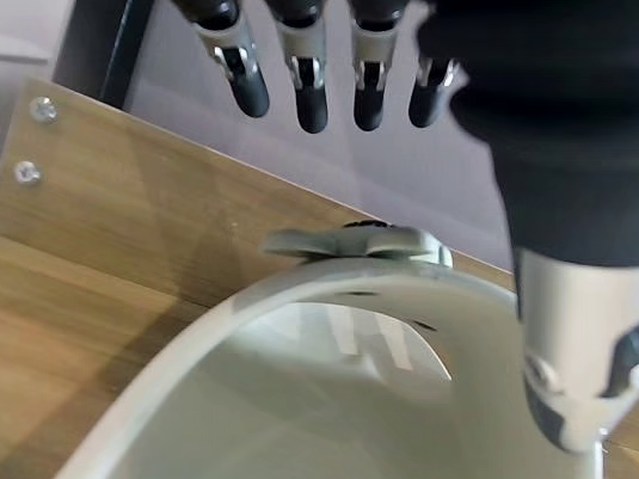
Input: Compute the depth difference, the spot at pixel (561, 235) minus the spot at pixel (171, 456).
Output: -5.7 cm
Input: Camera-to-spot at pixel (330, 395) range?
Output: 15.5 cm
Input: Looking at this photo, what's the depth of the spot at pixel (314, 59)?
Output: 14.0 cm
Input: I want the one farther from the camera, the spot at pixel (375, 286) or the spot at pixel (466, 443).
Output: the spot at pixel (466, 443)
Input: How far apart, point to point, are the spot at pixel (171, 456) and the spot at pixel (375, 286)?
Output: 8.2 cm
